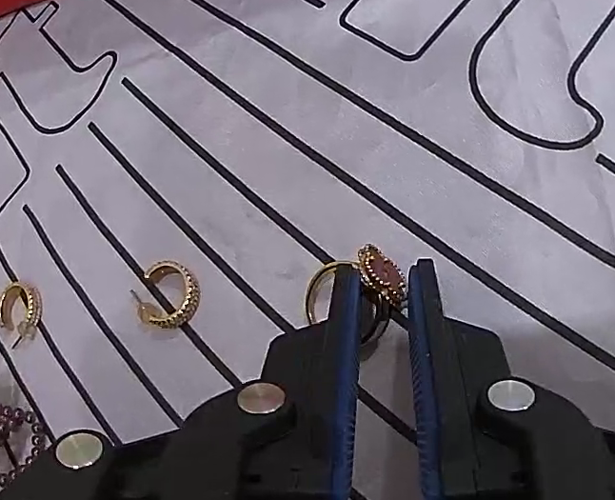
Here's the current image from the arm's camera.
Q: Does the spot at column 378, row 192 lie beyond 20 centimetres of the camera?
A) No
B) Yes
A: A
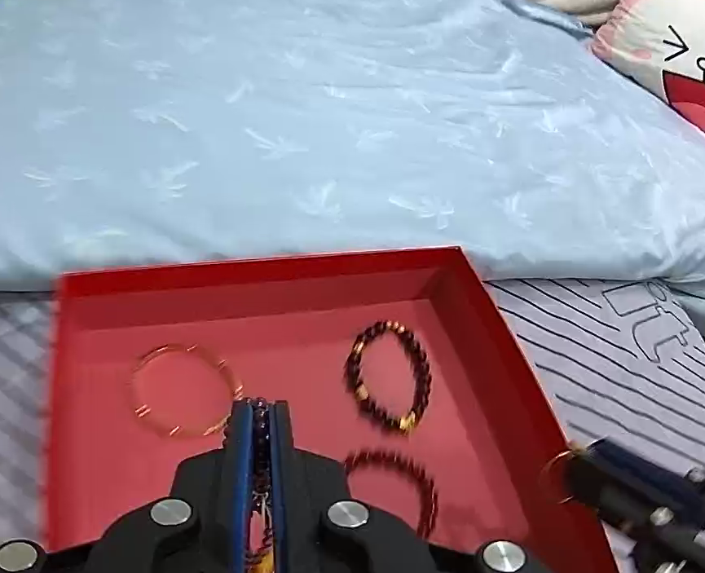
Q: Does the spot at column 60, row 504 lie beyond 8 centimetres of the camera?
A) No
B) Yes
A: B
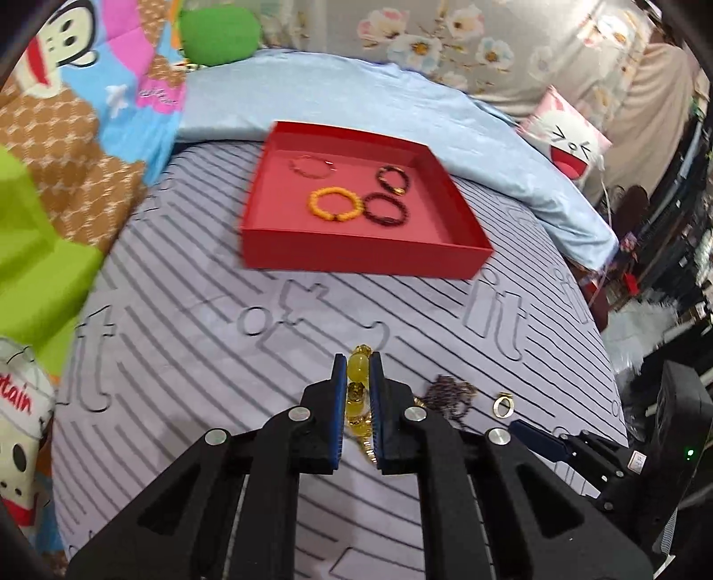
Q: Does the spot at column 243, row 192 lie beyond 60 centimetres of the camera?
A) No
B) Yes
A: A
